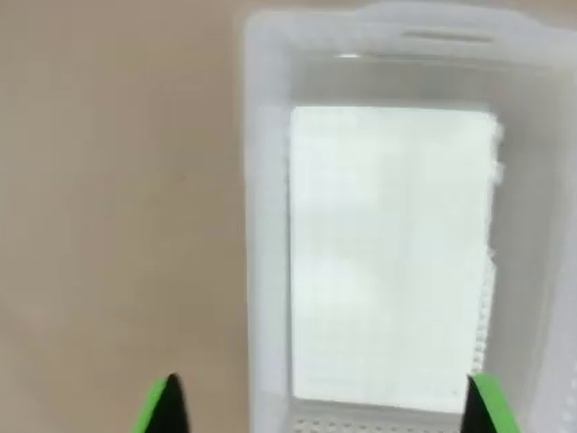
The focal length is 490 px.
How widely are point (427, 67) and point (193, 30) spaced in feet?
0.53

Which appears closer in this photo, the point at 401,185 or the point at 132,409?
the point at 401,185

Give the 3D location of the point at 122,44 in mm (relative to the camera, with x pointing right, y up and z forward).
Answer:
(-123, 126, 337)

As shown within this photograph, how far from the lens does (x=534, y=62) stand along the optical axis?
0.28 m

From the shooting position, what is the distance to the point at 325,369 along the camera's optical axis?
354 mm

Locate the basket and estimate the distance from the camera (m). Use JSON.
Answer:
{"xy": [259, 182], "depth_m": 0.269}

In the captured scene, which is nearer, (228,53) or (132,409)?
(228,53)

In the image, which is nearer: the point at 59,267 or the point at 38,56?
the point at 38,56

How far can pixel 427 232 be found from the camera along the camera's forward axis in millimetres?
322

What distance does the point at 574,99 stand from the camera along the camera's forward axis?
0.29 m

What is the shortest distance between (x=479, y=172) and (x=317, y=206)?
111 mm

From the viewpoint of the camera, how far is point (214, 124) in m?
0.34

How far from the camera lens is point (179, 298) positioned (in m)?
0.37

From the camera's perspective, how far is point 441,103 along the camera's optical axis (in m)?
0.30

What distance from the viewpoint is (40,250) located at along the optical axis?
0.39 m

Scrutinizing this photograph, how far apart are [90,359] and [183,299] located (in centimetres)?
11.5

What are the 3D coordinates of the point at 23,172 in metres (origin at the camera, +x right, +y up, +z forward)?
(-0.222, 0.039, 0.373)

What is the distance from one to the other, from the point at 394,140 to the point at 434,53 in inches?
2.43
